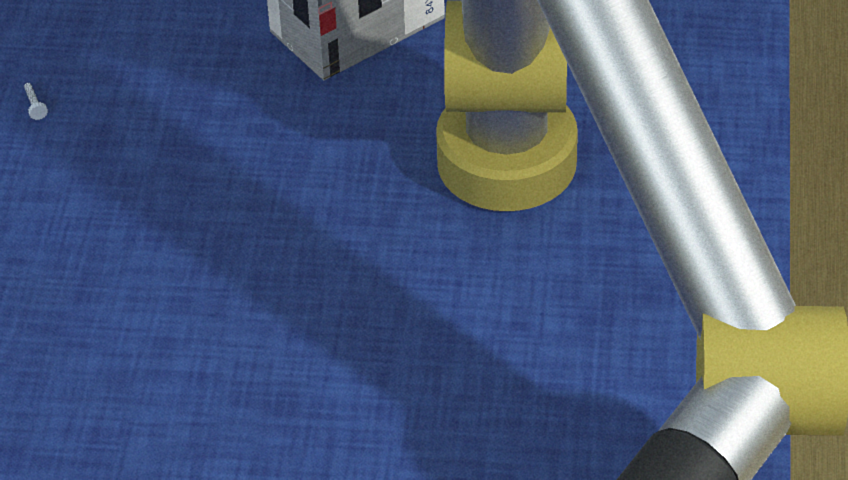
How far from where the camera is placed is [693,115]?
4.097 feet

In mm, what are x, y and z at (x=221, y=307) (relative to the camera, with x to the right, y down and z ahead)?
(-121, 40, 1471)

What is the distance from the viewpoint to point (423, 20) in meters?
1.635

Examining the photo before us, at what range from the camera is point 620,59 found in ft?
4.075

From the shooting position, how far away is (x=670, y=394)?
1415 millimetres

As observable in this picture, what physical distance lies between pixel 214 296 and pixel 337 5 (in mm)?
219

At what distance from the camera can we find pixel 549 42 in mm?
1448

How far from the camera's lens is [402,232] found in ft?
4.956

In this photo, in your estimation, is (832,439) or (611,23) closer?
(611,23)

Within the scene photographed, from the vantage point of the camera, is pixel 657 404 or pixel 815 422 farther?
pixel 657 404

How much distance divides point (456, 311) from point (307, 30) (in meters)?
0.239

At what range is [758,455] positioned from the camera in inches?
48.01

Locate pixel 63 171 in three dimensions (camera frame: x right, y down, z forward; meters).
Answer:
(-0.229, -0.043, 1.556)

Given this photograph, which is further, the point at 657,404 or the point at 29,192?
the point at 29,192

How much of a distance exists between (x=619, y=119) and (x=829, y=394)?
174mm

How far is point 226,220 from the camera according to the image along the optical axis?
4.993ft

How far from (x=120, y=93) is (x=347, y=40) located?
153 millimetres
